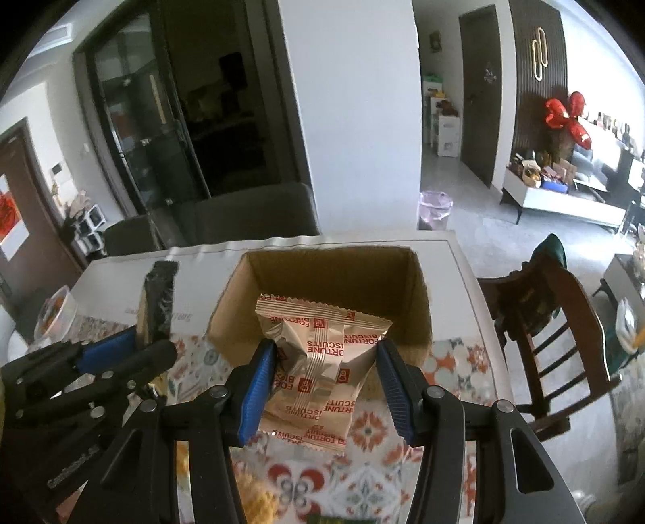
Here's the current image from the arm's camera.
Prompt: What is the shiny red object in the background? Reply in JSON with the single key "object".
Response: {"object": "balloon"}

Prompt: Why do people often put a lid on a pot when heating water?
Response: A lid traps heat and steam, so the water boils sooner.

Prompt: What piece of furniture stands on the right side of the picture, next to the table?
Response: It is a dark brown wooden chair.

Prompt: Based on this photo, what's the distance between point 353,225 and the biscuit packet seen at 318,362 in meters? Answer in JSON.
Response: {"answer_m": 1.420}

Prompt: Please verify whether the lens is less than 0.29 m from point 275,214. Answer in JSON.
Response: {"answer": false}

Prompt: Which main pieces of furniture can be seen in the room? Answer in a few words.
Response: A table, chairs and a low white cabinet

